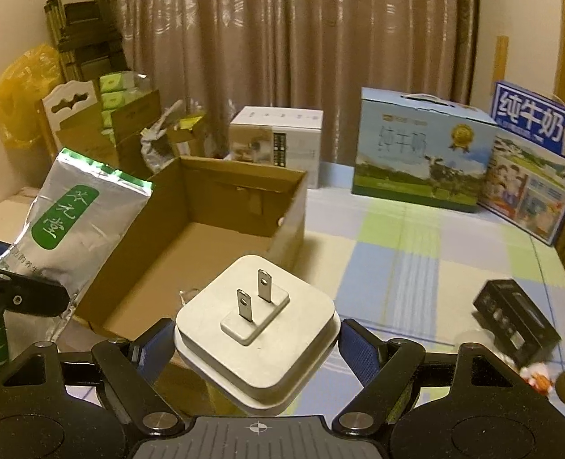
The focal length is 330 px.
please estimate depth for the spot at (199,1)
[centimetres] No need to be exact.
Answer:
135 centimetres
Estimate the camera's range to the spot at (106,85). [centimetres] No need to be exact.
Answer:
124 centimetres
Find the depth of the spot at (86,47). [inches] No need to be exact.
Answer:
55 inches
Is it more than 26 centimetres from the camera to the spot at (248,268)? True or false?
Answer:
false
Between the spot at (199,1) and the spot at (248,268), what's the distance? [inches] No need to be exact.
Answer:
68 inches
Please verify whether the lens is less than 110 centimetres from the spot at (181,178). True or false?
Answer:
true
